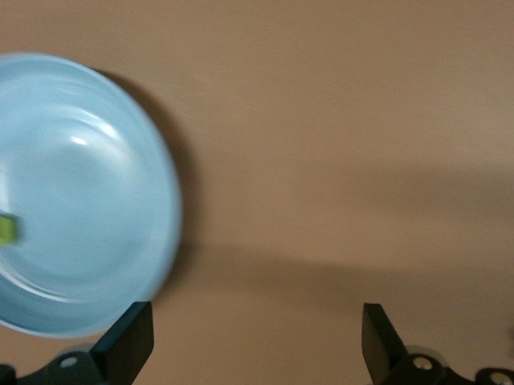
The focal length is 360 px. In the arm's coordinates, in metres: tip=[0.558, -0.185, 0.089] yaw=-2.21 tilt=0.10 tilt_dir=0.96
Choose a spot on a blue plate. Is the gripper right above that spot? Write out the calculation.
Blue plate: at (81, 196)
Where the gripper would land: (278, 262)
Error right in the image ≈ -0.147 m
Error up in the image ≈ 0.050 m
Image right, in the arm's axes = (cos(yaw), sin(yaw)) = (cos(-2.21), sin(-2.21)) = (-0.597, -0.803)
Image up, in the arm's axes = (-sin(yaw), cos(yaw)) = (0.803, -0.597)
Move = error right · image right + error up · image up = -0.147 · (-0.597, -0.803) + 0.050 · (0.803, -0.597) = (0.128, 0.088) m
Target = tip + move = (0.558, -0.185) + (0.128, 0.088) = (0.686, -0.097) m
Distance to move = √(0.128² + 0.088²) = 0.155 m
Lined up (within 0.02 m)? 0.155 ≥ 0.02, so no
